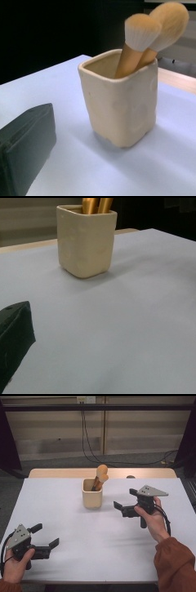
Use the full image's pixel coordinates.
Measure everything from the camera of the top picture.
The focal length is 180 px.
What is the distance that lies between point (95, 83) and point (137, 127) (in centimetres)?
8.1

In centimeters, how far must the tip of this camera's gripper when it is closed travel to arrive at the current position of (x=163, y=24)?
10.7

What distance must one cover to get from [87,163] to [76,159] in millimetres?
18

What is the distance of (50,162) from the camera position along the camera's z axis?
246 millimetres

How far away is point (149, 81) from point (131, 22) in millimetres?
78

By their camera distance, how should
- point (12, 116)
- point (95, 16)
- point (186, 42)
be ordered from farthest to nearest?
point (186, 42), point (95, 16), point (12, 116)

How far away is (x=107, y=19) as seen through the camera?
3.544ft

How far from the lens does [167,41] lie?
0.179m

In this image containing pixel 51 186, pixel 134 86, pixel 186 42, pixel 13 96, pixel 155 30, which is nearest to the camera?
pixel 155 30

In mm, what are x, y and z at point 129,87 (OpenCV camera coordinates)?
(34, -11, 187)

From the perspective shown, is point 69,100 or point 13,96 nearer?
point 69,100

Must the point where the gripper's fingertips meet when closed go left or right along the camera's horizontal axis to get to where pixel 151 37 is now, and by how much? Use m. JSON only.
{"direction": "right", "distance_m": 0.022}

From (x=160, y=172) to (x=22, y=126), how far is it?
0.597 feet

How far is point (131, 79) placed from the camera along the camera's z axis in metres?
0.184

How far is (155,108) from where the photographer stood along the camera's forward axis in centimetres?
24.0

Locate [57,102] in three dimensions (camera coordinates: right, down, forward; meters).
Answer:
(-0.079, 0.009, 0.370)

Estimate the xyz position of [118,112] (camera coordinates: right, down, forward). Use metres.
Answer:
(0.023, 0.017, 0.200)

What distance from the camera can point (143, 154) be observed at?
0.227 meters

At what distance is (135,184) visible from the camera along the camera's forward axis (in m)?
0.196

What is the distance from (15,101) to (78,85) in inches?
5.30

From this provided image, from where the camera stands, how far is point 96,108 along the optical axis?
0.229m

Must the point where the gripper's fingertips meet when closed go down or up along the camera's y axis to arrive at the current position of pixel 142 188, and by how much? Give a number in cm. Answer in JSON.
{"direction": "down", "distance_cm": 9.4}

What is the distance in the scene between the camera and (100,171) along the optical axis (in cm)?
21.8

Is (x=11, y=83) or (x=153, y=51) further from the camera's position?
(x=11, y=83)

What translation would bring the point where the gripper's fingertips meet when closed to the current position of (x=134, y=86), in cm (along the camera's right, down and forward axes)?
(1.5, -1.9, 8.0)

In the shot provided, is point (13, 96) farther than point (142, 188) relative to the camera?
Yes

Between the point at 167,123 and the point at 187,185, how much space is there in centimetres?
10.1
